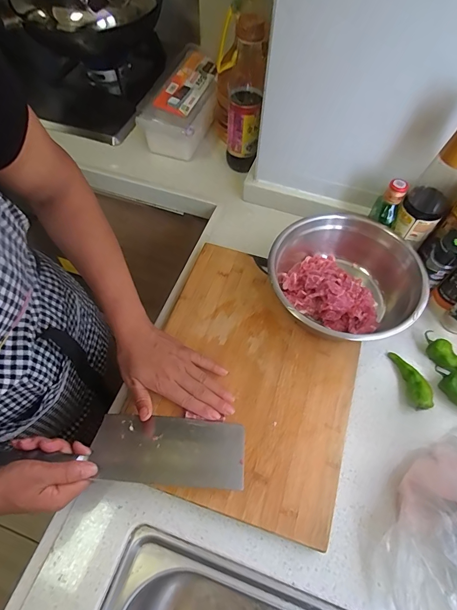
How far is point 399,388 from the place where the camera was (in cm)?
49.0

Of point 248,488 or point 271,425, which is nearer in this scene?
point 248,488

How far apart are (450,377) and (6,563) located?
1362mm

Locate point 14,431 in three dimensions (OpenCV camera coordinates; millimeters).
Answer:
(-274, 162, 432)

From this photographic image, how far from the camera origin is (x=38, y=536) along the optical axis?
1.085m

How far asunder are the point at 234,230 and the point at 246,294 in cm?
15.9

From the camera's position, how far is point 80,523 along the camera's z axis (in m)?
0.391

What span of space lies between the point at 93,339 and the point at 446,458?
0.537m

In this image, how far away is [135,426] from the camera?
1.388 feet

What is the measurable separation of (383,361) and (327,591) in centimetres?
30.0

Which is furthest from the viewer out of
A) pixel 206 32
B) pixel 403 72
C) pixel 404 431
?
pixel 206 32

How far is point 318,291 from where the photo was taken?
501 millimetres

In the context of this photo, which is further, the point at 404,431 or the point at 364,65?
the point at 364,65

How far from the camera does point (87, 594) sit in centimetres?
35.8

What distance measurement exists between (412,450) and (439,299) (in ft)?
0.839

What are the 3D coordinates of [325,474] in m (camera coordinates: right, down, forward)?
(0.116, 0.204, 0.410)

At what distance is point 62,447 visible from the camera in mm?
390

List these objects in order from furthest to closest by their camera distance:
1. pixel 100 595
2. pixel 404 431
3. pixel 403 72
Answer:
pixel 403 72 > pixel 404 431 > pixel 100 595

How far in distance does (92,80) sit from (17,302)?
87.8 cm

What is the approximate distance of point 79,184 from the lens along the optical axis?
1.351 ft

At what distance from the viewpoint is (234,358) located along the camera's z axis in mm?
493

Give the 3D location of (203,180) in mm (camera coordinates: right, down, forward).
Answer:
(-52, -248, 728)

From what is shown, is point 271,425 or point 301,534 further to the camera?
point 271,425
